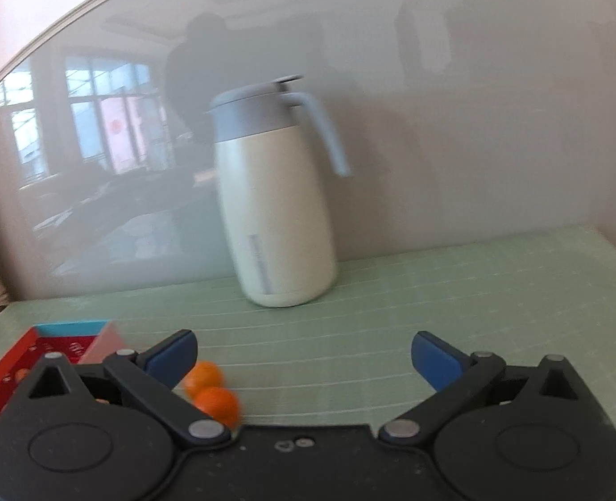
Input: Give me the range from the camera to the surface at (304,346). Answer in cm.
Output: 32.5
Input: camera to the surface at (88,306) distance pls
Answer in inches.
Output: 19.3
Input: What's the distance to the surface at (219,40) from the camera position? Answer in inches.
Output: 15.4
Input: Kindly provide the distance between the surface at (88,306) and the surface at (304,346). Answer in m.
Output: 0.419
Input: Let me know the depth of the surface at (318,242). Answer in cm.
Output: 38.6
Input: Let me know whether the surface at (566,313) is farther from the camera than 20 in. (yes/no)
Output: No.
